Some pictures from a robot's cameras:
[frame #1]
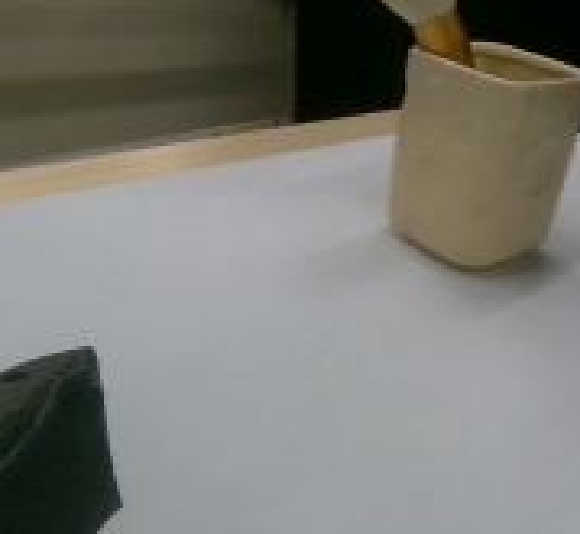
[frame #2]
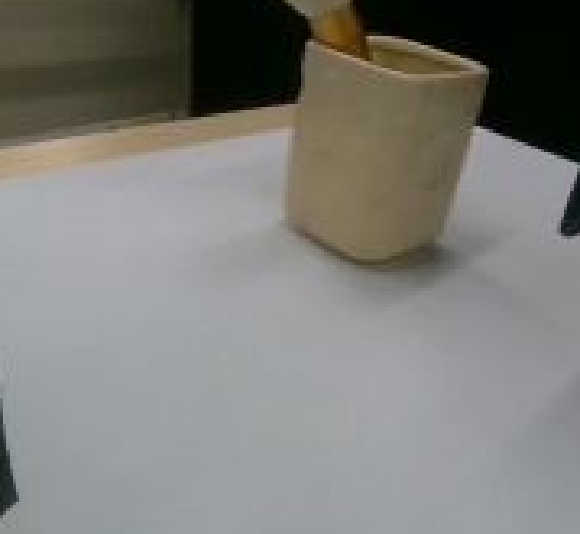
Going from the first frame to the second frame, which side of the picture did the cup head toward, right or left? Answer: Left.
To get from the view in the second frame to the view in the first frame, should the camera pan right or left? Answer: Left.
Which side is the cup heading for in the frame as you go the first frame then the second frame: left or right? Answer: Left.
